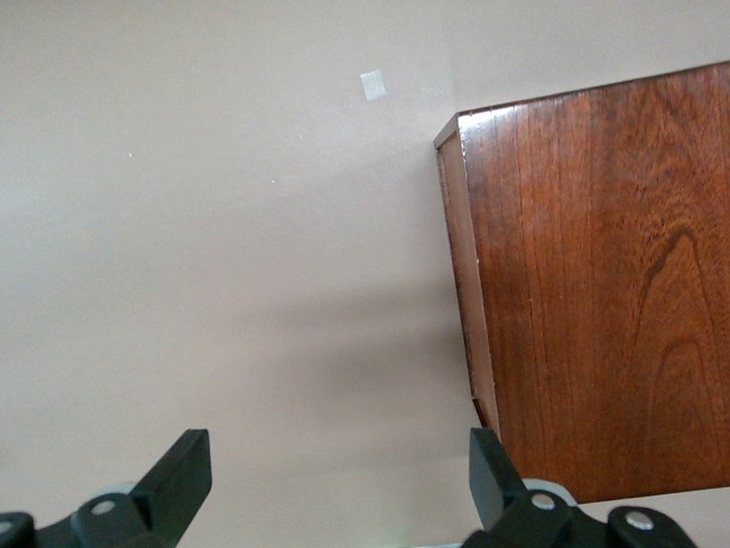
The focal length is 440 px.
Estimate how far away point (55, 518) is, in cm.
66.2
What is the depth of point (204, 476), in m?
0.15
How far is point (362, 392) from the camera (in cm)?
59.6
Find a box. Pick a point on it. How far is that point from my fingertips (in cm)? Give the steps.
Where the fingertips would meet: at (340, 446), depth ≈ 16.4 cm
Box: at (605, 296), depth ≈ 34.6 cm
Ahead = object depth - fingertip depth = 34.6 - 16.4 = 18.2 cm
Right of the fingertips ≈ 19.7 cm
Down from the fingertips ≈ -4.9 cm
Distance = sqrt(ahead^2 + right^2 + down^2) = sqrt(18.2^2 + 19.7^2 + (-4.9)^2) = 27.3 cm
